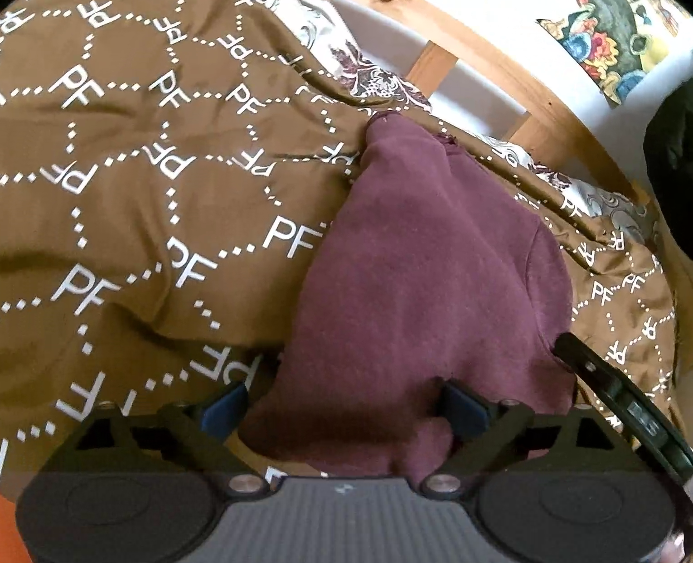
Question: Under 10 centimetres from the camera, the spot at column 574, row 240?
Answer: no

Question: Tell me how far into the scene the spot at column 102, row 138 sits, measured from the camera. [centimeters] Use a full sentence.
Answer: Looking through the camera, the spot at column 102, row 138 is about 15.5 centimetres away.

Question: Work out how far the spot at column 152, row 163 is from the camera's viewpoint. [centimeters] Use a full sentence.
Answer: The depth of the spot at column 152, row 163 is 17.3 centimetres.

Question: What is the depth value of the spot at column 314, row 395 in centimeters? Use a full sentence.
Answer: The spot at column 314, row 395 appears at a camera distance of 12.5 centimetres.

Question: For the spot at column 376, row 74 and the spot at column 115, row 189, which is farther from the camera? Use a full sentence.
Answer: In this photo, of the spot at column 376, row 74 and the spot at column 115, row 189, the more distant one is the spot at column 376, row 74.

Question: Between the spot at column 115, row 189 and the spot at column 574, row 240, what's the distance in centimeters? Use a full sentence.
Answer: The spot at column 115, row 189 and the spot at column 574, row 240 sit about 43.6 centimetres from each other.

